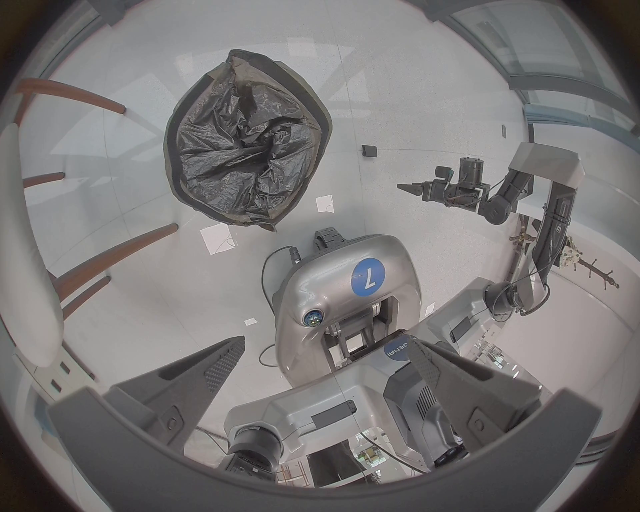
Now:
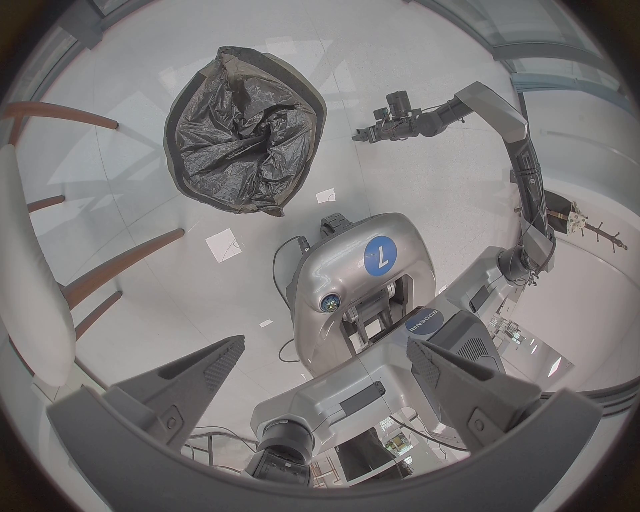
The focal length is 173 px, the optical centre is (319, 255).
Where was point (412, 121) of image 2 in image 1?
moved
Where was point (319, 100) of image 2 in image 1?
[326, 116]
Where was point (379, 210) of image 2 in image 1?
[374, 228]
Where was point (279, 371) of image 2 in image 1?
[258, 374]
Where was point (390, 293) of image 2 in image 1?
[375, 312]
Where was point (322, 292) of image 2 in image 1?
[306, 307]
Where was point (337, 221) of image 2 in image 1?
[330, 236]
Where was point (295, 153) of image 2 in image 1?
[294, 168]
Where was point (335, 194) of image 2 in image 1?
[334, 205]
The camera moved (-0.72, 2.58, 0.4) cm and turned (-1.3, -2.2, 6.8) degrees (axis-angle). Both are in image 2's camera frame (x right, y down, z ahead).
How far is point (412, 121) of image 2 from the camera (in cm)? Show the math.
In image 1: it moved, so can't triangulate
Depth ≈ 31.8 cm
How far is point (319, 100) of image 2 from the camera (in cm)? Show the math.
In image 1: (326, 116)
Lens distortion: too large to triangulate
Depth ≈ 23.0 cm
